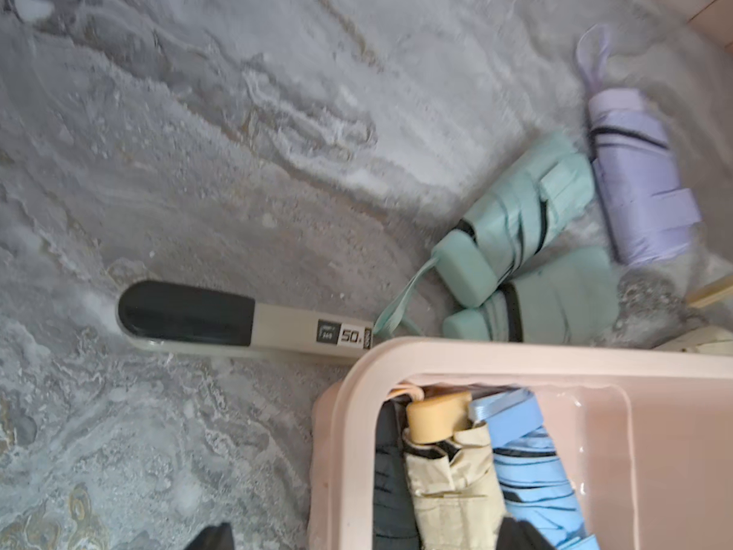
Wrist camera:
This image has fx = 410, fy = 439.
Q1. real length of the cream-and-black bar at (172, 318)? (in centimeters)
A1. 14.1 cm

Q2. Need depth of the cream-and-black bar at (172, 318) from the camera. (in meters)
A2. 0.201 m

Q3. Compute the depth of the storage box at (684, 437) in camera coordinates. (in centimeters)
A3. 29.2 cm

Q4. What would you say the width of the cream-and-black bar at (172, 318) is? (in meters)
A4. 0.031 m

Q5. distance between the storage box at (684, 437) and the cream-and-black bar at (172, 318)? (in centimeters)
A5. 34.7 cm

